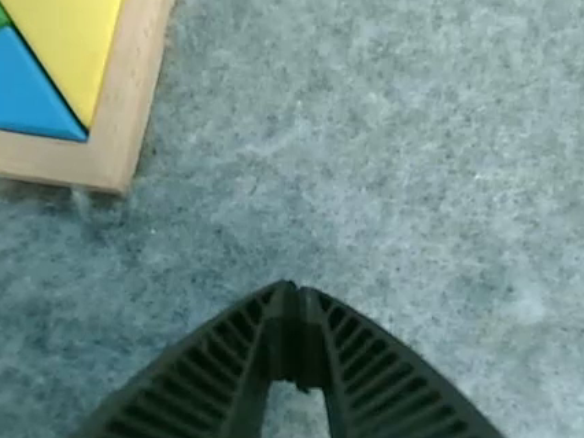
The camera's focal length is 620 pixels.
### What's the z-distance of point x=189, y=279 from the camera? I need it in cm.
14.4

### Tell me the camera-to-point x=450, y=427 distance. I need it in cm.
8.7

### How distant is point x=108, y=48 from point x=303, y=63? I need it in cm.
4.6

